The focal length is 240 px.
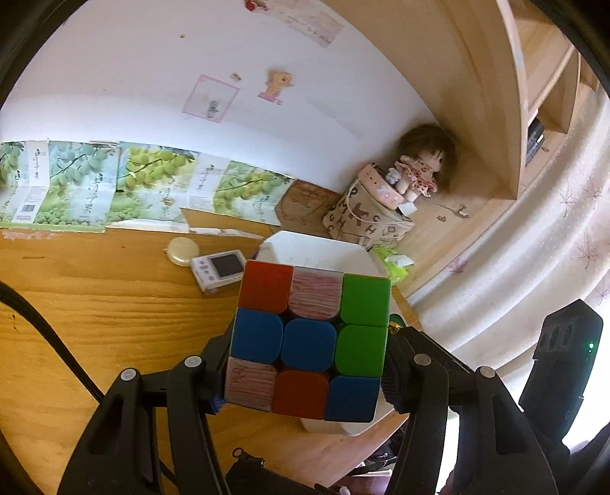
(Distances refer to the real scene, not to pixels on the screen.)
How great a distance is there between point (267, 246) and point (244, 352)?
27.2 cm

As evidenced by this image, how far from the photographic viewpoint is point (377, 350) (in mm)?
71

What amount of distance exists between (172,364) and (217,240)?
23.0 cm

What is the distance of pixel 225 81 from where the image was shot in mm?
269

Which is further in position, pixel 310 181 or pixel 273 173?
pixel 310 181

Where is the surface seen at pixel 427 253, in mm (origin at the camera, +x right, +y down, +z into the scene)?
(344, -3, 598)

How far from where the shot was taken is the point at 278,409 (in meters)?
0.066

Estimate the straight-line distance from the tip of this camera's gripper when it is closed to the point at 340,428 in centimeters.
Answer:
17.0

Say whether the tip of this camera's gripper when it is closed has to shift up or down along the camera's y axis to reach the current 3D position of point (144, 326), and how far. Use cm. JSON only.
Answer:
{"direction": "down", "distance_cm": 5.3}

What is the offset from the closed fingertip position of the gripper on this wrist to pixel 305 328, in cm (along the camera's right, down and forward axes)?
(0.0, -1.1, -5.6)

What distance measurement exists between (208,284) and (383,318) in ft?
0.907

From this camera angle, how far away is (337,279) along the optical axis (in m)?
0.079

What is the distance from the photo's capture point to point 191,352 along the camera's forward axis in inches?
9.77

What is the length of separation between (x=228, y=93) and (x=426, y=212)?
0.569m

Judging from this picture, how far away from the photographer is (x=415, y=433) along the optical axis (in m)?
0.042

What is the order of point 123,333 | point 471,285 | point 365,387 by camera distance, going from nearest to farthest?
point 365,387
point 123,333
point 471,285

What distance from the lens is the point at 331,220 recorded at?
0.625 m

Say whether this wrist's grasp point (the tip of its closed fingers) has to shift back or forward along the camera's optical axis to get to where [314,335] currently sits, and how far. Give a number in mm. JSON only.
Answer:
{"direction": "back", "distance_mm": 57}

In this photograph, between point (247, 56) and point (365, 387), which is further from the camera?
point (247, 56)

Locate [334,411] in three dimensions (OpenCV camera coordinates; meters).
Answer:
(0.010, 0.052, 0.065)

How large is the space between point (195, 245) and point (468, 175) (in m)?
0.661

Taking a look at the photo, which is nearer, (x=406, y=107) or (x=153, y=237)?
(x=153, y=237)

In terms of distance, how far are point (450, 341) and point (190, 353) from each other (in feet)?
2.123

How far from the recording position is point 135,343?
8.23 inches

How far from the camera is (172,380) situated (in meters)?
0.060

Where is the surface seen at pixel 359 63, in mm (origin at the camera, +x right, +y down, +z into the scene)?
(98, -350, 313)

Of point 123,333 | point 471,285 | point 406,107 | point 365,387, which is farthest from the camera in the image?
point 471,285
